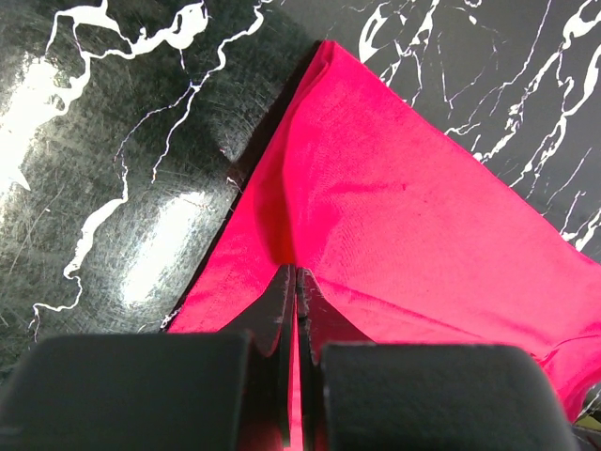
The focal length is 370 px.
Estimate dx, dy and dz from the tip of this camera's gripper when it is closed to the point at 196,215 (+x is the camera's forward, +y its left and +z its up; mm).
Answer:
(40, 52, 26)

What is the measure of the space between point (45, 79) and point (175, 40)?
52mm

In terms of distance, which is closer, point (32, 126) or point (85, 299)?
point (32, 126)

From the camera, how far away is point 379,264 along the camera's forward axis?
0.817ft

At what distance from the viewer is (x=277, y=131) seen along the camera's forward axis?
0.183 meters

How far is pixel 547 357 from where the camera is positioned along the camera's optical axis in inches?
16.27

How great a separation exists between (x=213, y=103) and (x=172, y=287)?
10.1 cm

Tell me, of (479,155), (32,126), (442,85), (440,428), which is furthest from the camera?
(479,155)

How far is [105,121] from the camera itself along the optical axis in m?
0.155

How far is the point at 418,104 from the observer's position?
0.210m

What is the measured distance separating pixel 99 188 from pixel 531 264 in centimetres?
33.4

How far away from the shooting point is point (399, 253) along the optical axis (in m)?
0.252

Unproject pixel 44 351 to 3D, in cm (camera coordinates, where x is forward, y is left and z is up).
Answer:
(3.3, 2.3, -1.1)

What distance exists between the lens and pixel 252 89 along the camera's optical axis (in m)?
0.172

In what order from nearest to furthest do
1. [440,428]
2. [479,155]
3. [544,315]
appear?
[440,428], [479,155], [544,315]

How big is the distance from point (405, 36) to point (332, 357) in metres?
0.198

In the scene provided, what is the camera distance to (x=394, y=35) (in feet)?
0.613

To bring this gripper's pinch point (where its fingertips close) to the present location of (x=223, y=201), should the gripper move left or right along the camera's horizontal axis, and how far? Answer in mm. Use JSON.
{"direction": "left", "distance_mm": 39}

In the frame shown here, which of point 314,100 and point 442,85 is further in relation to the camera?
point 442,85

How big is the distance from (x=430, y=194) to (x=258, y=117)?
0.124m

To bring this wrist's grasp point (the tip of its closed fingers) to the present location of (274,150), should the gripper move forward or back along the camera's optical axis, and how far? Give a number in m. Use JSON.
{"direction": "forward", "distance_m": 0.036}

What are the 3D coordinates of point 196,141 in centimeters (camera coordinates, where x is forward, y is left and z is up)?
(17.3, 5.0, 4.1)

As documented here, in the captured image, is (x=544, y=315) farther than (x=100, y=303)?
Yes

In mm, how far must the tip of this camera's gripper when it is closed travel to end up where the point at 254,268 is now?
68

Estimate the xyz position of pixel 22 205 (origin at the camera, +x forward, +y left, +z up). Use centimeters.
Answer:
(15.7, 12.1, 1.0)

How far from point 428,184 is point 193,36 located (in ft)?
0.520

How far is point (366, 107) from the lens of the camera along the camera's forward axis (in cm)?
19.2
